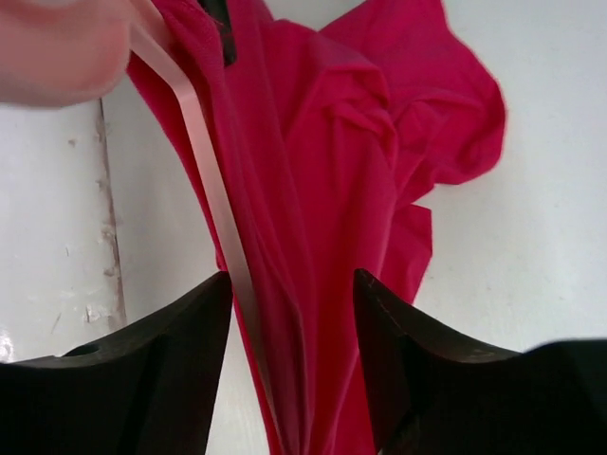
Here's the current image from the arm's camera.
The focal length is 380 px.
Pixel <104, 267> to pixel <165, 196>, how far (centimeters)?
Answer:
Best guess: 7.7 centimetres.
Depth of pixel <415, 228> from the viewer (centimeters)?
Answer:
31.7 centimetres from the camera.
Camera distance of pixel <389, 280> (centimeters)?
Answer:
That's 30.4 centimetres.
how much further back is pixel <165, 196> compared to pixel <358, 260>
Report lengths in centimeters.
Answer:
I'd say 4.6 centimetres.
How far back from the lens is pixel <208, 121> (centimeters)?
Answer:
The depth is 11.7 centimetres.
What is the depth value of pixel <104, 267> (centimeters)?
Answer:
Somewhere near 31.1 centimetres.
Could you tell me how far apart pixel <415, 228> and pixel <208, 121> really are (centimeters)?
Answer:
23.7 centimetres or so.
